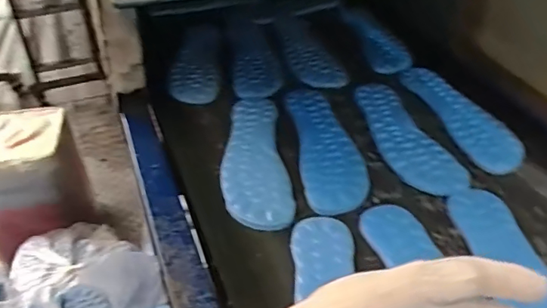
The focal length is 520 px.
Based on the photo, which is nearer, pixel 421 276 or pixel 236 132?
pixel 421 276

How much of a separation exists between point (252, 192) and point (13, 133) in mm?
901

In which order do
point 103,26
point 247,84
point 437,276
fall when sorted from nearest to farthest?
point 437,276
point 103,26
point 247,84

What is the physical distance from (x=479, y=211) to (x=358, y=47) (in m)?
0.42

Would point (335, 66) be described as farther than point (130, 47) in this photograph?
Yes

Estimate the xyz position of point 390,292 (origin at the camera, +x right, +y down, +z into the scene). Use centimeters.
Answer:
(5.8, 6.8, 25.5)

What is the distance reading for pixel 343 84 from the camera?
833 millimetres

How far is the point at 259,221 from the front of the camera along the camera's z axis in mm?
591

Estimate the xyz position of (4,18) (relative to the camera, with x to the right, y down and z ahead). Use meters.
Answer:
(-0.929, -0.468, 1.782)

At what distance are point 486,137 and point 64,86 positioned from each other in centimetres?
163.9

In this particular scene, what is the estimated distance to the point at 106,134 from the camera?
1756mm

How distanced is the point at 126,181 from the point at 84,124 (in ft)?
1.11

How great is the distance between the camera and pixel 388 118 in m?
0.74

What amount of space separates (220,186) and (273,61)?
13.06 inches

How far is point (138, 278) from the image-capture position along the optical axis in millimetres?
985

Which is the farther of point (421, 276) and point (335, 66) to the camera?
point (335, 66)

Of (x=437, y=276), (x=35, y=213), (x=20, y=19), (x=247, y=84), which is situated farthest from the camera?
(x=20, y=19)

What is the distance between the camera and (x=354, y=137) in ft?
2.36

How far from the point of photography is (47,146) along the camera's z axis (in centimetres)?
124.6

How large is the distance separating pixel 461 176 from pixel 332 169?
16.1 centimetres

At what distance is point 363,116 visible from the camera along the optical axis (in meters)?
0.76

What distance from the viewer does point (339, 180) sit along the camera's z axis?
2.110ft

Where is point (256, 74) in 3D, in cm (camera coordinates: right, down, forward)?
(-2.8, -13.1, 85.3)
